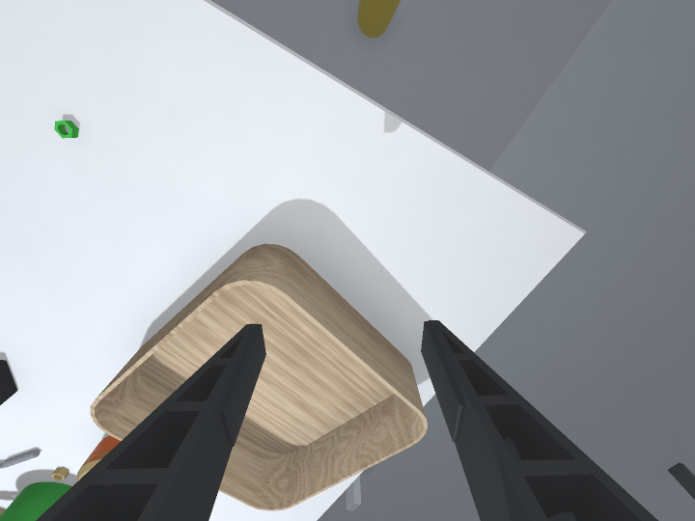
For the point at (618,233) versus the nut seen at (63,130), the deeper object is the point at (618,233).
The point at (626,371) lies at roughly 1415 millimeters from the camera.
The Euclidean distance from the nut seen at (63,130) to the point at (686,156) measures 1557 millimeters.
